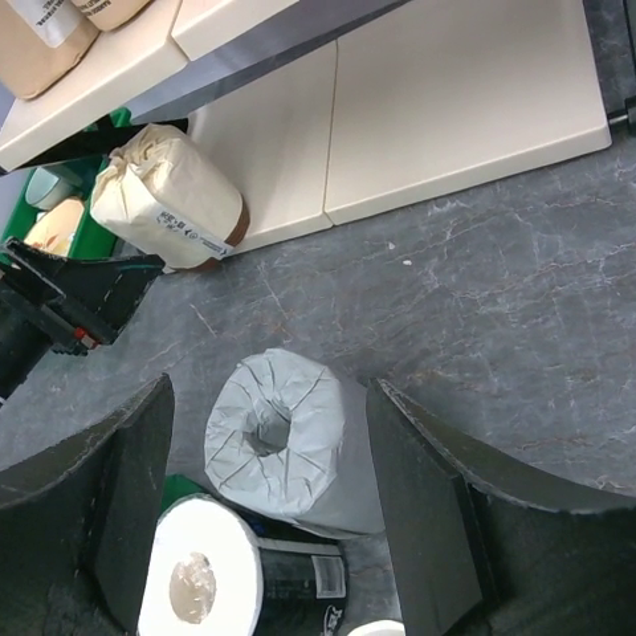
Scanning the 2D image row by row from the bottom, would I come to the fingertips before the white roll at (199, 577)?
No.

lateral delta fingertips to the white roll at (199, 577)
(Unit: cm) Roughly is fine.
4 centimeters to the left.

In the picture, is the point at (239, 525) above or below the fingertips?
Below.

